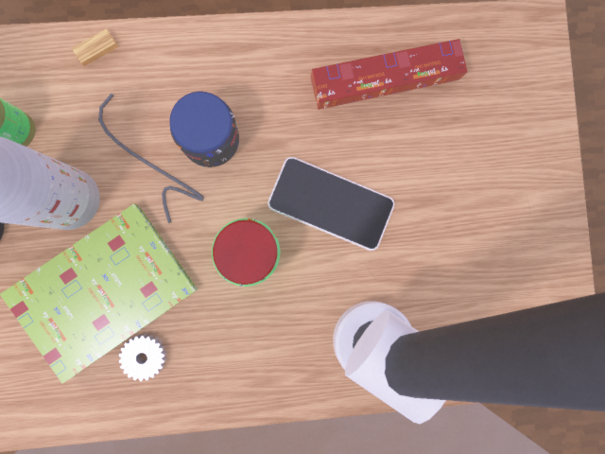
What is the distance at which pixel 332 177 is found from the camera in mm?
690

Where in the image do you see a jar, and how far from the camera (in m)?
(246, 252), 0.594 m

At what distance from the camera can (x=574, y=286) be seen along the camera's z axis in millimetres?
707

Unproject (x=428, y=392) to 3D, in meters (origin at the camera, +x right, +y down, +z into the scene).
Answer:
(0.098, 0.129, 0.427)

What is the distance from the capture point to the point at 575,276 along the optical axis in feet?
2.323

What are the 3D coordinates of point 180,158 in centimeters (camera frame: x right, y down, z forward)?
(-15.2, -8.5, 68.9)

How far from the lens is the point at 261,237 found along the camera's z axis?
0.595 m

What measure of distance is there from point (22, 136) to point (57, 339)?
0.790ft

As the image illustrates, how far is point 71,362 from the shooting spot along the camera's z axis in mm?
649

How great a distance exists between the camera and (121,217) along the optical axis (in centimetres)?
66.0

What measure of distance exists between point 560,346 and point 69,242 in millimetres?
583

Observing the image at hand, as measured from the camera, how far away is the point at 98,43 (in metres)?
0.678

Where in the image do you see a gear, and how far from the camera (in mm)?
(135, 360), 654 mm

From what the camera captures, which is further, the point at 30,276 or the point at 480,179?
the point at 480,179

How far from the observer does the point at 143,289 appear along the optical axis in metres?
0.657

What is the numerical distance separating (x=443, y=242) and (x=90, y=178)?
445 mm

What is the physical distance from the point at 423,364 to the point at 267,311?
30.4 cm

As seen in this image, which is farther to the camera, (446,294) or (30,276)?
(446,294)

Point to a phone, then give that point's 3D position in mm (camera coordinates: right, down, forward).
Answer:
(331, 203), at (36, -29, 688)
